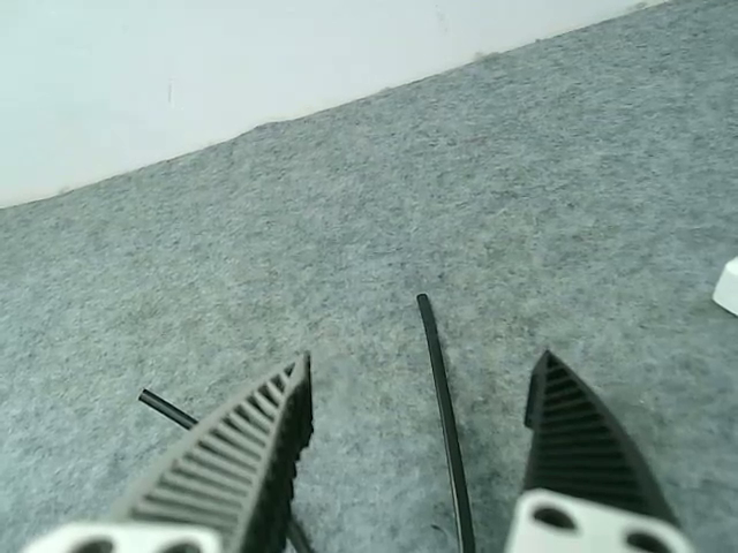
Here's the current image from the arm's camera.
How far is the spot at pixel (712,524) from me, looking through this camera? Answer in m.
around 0.164 metres

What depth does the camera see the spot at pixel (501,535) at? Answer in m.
around 0.180 metres

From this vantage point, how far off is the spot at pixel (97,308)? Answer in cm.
around 34.0 centimetres

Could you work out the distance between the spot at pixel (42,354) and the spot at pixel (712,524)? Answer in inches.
around 13.8 inches

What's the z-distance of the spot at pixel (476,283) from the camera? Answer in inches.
around 10.3 inches

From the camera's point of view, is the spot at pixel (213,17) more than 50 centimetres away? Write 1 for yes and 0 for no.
0

